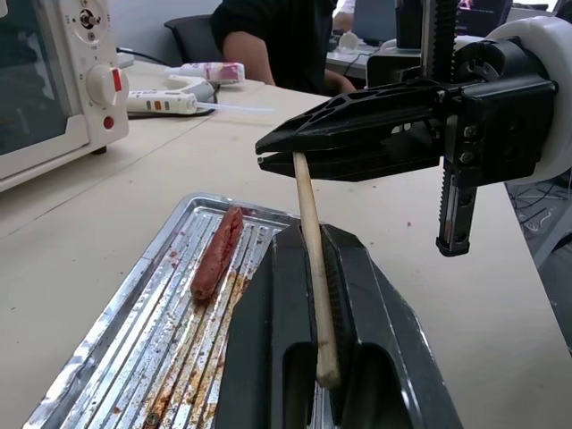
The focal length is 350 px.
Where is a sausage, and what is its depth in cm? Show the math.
Position in the image: (215, 261)
Edges: (208, 248), (230, 259)
Size in pixels = √((230 - 208)² + (259 - 248)²) = 25 px
Actual size ≈ 1.8 cm
Depth = focal length × actual size / size in pixels = 350 × 1.8 / 25 = 25.2 cm
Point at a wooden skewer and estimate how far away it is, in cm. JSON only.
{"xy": [328, 366], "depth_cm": 6.3}
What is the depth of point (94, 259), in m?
0.260
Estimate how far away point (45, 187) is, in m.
0.334
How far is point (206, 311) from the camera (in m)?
0.228
